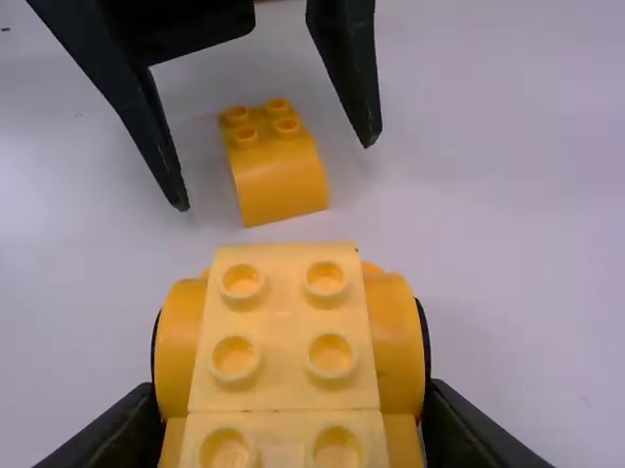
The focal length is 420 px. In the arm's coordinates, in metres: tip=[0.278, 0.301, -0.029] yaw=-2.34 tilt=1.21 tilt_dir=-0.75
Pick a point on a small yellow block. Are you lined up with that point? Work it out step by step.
Small yellow block: at (279, 186)
Going straight down, the gripper lands at: (293, 406)
Offset right in the image ≈ -0.004 m
Offset up in the image ≈ 0.081 m
Image right, in the arm's axes = (cos(yaw), sin(yaw)) = (cos(-2.34), sin(-2.34)) = (-0.696, -0.718)
Image up, in the arm's axes = (-sin(yaw), cos(yaw)) = (0.718, -0.696)
Move = offset right × image right + offset up × image up = -0.004 × (-0.696, -0.718) + 0.081 × (0.718, -0.696) = (0.061, -0.054) m
New position = tip + move = (0.278, 0.301) + (0.061, -0.054) = (0.339, 0.247) m
Distance to move = √(0.061² + (-0.054)²) = 0.081 m
Lined up (within 0.02 m)? 0.081 ≥ 0.02, so no
